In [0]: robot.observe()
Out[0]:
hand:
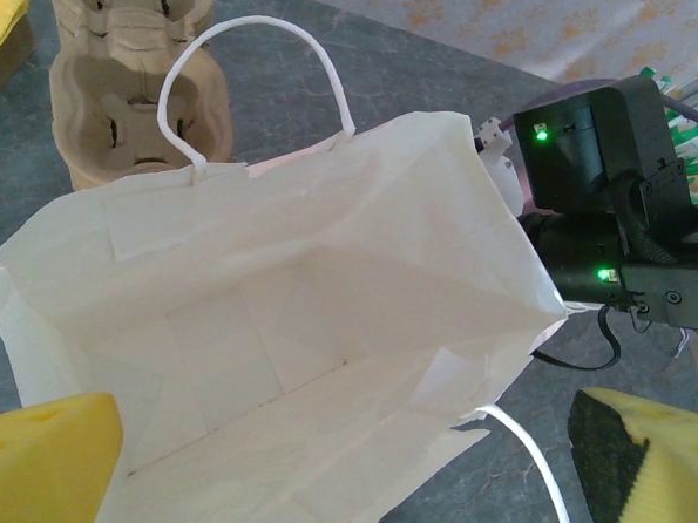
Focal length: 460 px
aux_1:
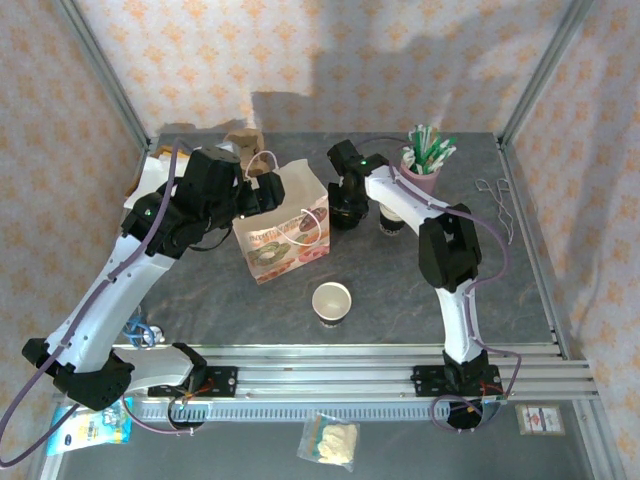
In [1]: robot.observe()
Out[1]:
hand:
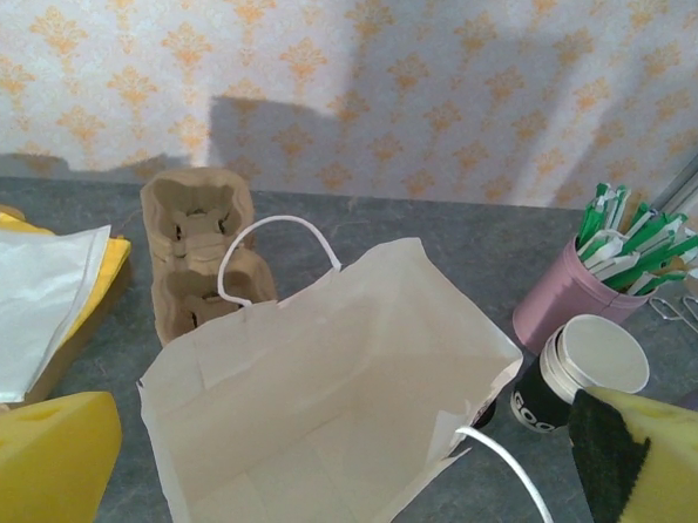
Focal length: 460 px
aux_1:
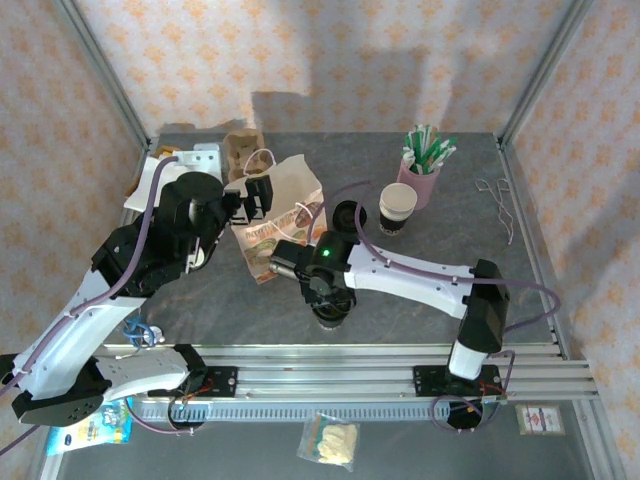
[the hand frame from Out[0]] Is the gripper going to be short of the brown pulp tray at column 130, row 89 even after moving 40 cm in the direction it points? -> No.
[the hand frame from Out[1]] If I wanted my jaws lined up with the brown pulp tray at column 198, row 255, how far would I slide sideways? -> Left: 13.5 cm.
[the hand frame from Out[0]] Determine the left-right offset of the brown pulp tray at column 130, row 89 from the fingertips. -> Left: 15.0 cm.
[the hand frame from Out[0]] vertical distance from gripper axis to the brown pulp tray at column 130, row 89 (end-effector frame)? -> Up: 2.8 cm.
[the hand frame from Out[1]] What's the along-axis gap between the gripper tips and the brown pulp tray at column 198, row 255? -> 31.6 cm.
